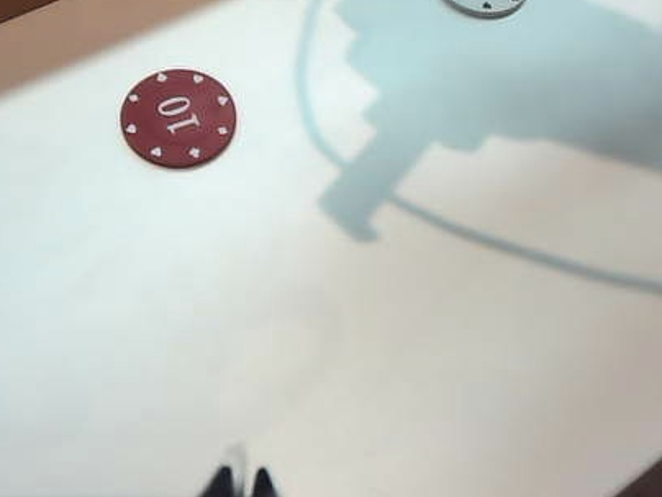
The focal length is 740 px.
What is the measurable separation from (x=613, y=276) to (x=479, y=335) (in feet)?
0.164

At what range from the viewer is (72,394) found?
0.209 m

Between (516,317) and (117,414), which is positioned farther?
(516,317)

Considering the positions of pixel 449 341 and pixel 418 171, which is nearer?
pixel 449 341

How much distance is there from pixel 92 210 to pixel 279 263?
0.061m

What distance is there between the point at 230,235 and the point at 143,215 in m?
0.028

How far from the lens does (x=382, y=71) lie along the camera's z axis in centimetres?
26.5

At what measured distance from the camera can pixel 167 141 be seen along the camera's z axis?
0.242 m

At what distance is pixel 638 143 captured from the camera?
0.864ft

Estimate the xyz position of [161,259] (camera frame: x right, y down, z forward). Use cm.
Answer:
(-5.2, 0.3, 22.8)

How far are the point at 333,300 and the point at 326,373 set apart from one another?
22mm

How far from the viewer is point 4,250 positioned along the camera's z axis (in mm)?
224

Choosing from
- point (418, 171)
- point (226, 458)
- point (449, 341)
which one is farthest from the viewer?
point (418, 171)

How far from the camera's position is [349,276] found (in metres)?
0.232

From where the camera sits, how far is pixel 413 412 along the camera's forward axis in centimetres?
21.7

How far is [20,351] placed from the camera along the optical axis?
212mm

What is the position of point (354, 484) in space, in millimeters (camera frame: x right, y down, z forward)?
(6, 64, 208)

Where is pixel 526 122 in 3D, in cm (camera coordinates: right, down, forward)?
(6.9, -4.5, 26.2)

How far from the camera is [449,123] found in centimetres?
25.9

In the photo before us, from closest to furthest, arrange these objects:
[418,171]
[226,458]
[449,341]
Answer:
[226,458] < [449,341] < [418,171]

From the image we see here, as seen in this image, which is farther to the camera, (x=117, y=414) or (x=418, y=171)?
(x=418, y=171)

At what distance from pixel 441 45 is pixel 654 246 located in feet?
0.334

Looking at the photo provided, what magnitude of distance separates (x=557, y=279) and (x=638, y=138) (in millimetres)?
66
